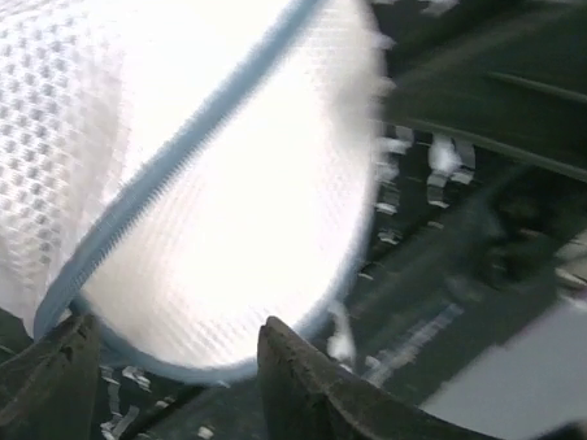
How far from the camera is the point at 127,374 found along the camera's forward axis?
24.5 cm

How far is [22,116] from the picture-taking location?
0.138 metres

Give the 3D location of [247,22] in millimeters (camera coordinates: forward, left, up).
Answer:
(161, 14, 55)

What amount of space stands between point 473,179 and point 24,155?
0.274 meters

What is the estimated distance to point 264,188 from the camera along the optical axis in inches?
8.18

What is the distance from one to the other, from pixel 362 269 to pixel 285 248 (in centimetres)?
11.2

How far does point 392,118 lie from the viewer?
0.211 m

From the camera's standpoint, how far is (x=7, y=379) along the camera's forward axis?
88 mm

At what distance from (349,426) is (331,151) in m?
0.161

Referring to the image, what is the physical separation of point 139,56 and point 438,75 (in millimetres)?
104

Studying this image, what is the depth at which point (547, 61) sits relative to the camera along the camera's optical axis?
192 millimetres

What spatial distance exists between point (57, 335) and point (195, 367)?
0.271 ft

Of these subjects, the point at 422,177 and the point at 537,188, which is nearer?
the point at 422,177

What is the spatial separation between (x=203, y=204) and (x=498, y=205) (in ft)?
0.772

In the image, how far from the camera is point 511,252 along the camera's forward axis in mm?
387

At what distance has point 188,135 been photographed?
0.151 m

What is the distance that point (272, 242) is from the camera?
212mm

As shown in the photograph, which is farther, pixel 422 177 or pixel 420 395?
pixel 420 395

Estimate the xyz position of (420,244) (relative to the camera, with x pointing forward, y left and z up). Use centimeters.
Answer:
(34.1, -7.0, -1.5)

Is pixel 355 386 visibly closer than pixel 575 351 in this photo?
Yes

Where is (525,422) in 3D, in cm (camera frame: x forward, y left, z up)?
(46.7, -17.8, -15.9)

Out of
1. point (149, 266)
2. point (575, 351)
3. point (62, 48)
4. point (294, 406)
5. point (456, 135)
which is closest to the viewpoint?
point (294, 406)

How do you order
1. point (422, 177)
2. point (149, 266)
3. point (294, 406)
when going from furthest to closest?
point (422, 177)
point (149, 266)
point (294, 406)
